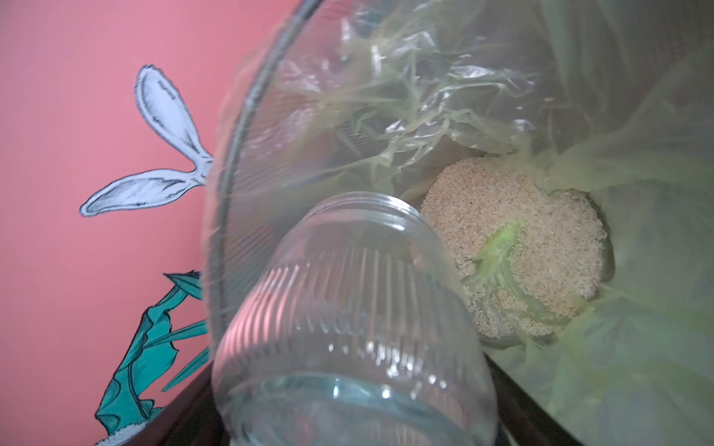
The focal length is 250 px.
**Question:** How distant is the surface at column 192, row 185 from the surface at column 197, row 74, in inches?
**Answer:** 5.1

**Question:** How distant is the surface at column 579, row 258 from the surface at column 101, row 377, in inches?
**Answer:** 24.9

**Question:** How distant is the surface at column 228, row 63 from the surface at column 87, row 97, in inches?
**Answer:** 5.4

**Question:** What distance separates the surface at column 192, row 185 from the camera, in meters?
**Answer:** 0.333

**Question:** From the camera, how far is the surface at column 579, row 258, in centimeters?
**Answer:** 24.6

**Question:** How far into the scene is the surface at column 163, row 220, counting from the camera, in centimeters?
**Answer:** 32.8

